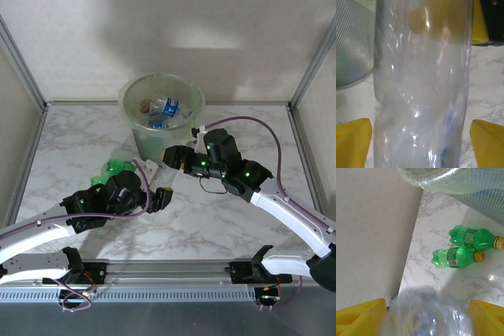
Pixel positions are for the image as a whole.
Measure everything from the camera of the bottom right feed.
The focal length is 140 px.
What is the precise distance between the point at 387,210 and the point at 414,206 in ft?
0.541

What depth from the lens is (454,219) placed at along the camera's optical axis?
1.622 ft

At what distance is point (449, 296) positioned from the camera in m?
0.431

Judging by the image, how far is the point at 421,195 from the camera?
0.807 meters

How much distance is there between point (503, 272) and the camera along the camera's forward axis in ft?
1.041

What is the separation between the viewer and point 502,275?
0.318 meters

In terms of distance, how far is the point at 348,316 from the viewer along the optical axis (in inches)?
2.87

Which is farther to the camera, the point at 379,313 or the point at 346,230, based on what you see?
the point at 346,230

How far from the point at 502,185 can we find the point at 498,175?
17 mm

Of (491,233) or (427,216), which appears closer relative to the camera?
(491,233)

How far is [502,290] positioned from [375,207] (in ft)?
2.020

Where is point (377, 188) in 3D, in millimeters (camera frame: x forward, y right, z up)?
(665, -203, 302)

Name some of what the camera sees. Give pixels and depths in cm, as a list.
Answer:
- pale-green bin (497, 207): 17.2 cm

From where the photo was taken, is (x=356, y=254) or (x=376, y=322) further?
(x=356, y=254)

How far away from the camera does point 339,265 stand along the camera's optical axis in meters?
0.598

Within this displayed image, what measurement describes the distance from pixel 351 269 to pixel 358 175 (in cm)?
41.4

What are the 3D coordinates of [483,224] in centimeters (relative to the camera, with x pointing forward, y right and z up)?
(39.1, 18.5, 8.1)

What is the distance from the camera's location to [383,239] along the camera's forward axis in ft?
2.297
